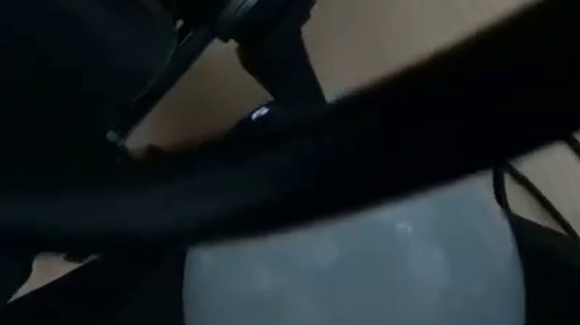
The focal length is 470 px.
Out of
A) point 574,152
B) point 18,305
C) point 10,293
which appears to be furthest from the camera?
point 574,152

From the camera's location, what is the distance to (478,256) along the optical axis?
78 mm

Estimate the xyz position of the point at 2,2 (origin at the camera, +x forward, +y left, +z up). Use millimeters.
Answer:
(70, 44, 24)

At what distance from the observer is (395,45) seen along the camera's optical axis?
0.696ft

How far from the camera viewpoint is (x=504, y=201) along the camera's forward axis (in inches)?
8.29

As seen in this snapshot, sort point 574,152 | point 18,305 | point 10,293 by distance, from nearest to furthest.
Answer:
point 18,305 < point 10,293 < point 574,152

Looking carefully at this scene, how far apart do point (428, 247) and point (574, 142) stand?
0.564ft

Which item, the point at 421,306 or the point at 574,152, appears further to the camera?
the point at 574,152

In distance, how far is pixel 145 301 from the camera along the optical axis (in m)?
0.073

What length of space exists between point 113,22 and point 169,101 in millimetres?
137

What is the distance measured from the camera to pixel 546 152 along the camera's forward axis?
0.211 meters

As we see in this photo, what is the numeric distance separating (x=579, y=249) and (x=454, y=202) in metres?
0.023

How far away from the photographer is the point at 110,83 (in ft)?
0.266

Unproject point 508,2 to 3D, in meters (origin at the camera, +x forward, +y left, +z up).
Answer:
(0.213, -0.101, 0.075)

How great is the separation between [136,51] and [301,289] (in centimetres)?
4.9

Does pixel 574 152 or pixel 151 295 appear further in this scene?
pixel 574 152

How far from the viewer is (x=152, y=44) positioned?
82 millimetres

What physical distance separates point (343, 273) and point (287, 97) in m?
0.080

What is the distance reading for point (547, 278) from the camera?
0.078 m

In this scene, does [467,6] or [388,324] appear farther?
[467,6]

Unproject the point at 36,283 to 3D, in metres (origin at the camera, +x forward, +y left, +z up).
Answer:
(0.210, 0.111, -0.053)

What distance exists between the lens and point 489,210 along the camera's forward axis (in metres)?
0.084
